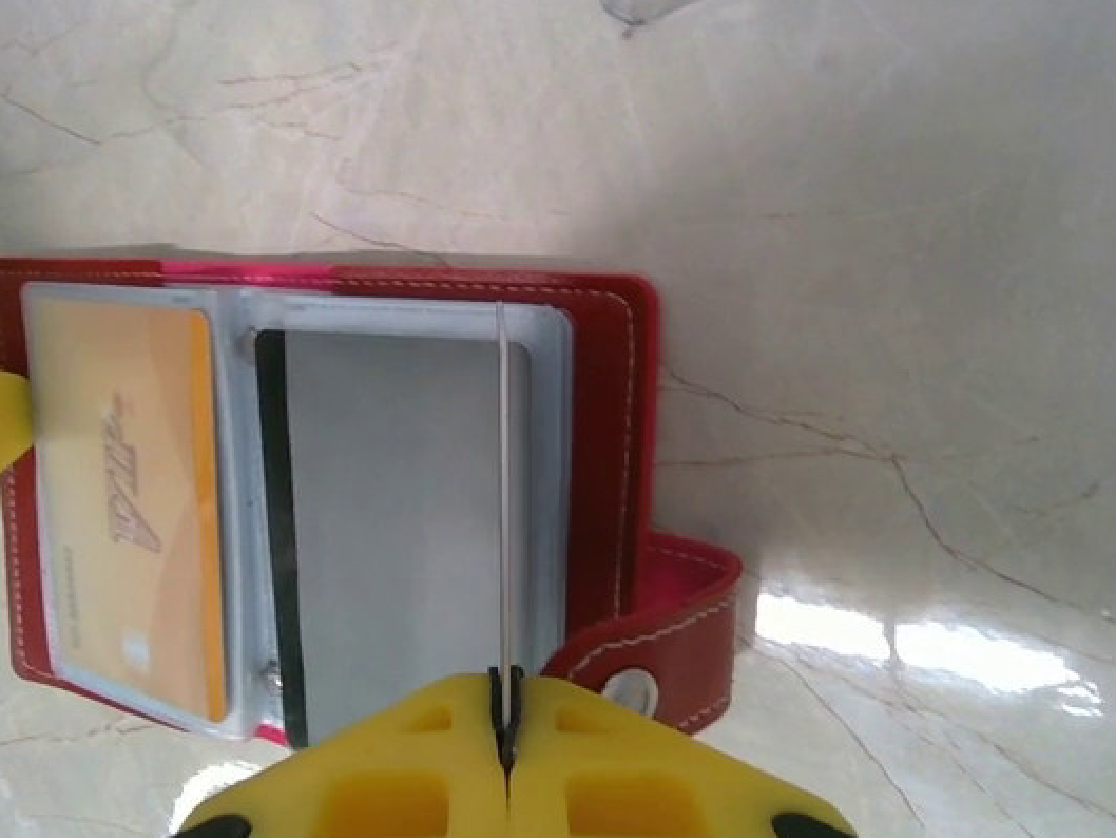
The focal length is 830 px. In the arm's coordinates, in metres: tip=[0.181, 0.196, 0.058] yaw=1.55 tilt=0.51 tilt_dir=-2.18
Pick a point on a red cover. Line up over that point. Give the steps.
Red cover: pixel (646, 587)
Spot straight below the gripper: (623, 585)
Gap right in the image ≈ 0.003 m
Gap up in the image ≈ 0.000 m
Image right, in the arm's axes = (cos(yaw), sin(yaw)) = (cos(1.55), sin(1.55)) = (0.021, 1.000)
Image up, in the arm's axes = (-sin(yaw), cos(yaw)) = (-1.000, 0.021)
Move = gap right × image right + gap up × image up = 0.003 × (0.021, 1.000) + 0.000 × (-1.000, 0.021) = (0.000, 0.003) m
Goal = tip + move = (0.181, 0.196) + (0.000, 0.003) = (0.181, 0.199) m
Distance to move = √(0.000² + 0.003²) = 0.003 m
Already lined up (within 0.02 m)? 0.003 < 0.02, so yes
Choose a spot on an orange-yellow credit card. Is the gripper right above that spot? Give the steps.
Orange-yellow credit card: pixel (121, 372)
Spot straight below the gripper: (623, 585)
Gap right in the image ≈ -0.105 m
Gap up in the image ≈ 0.030 m
Image right, in the arm's axes = (cos(yaw), sin(yaw)) = (cos(1.55), sin(1.55)) = (0.021, 1.000)
Image up, in the arm's axes = (-sin(yaw), cos(yaw)) = (-1.000, 0.021)
Move = gap right × image right + gap up × image up = -0.105 × (0.021, 1.000) + 0.030 × (-1.000, 0.021) = (-0.032, -0.104) m
Goal = tip + move = (0.181, 0.196) + (-0.032, -0.104) = (0.149, 0.092) m
Distance to move = √((-0.032)² + (-0.104)²) = 0.109 m
Lined up (within 0.02 m)? 0.109 ≥ 0.02, so no
